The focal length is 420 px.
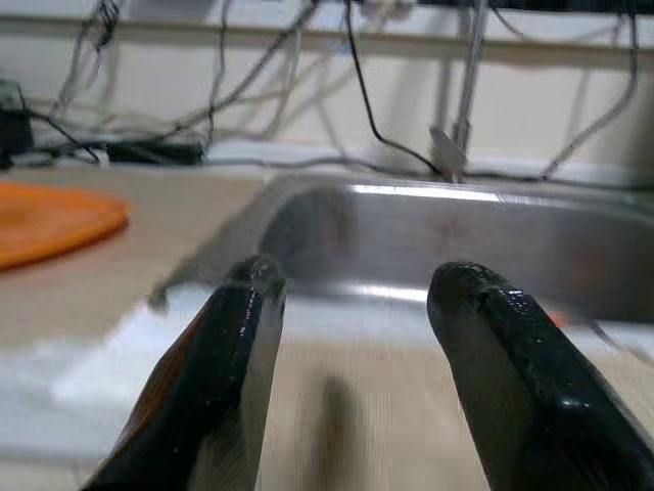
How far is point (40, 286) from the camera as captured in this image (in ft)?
0.789

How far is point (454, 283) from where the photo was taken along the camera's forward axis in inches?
3.58

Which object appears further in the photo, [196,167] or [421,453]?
[196,167]

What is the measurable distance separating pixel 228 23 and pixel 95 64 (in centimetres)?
23.7

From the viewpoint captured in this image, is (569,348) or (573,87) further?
(573,87)

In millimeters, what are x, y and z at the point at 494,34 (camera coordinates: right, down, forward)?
(239, -294, 583)

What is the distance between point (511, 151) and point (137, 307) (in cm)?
62.6

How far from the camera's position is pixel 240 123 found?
26.51 inches

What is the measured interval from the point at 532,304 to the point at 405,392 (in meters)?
0.098

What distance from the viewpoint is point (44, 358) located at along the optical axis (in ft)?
0.574

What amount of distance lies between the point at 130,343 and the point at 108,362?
1.5 centimetres

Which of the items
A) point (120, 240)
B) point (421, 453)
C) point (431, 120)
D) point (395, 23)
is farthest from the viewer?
point (431, 120)

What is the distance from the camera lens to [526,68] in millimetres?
615

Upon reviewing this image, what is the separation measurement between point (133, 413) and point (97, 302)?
7.65 inches

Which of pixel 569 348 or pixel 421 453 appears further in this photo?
pixel 421 453

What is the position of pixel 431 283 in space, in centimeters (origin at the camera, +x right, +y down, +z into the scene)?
(2.7, 1.1, 10.5)

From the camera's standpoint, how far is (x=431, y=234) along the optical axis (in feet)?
1.998

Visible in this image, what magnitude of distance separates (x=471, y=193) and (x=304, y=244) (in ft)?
0.836

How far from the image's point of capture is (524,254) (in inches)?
23.62

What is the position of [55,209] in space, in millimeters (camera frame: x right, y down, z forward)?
(-247, -27, 368)

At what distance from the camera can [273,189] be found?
53.4cm

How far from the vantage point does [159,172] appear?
59.0 centimetres

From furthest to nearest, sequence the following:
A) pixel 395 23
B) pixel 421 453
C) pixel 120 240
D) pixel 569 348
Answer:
1. pixel 395 23
2. pixel 120 240
3. pixel 421 453
4. pixel 569 348
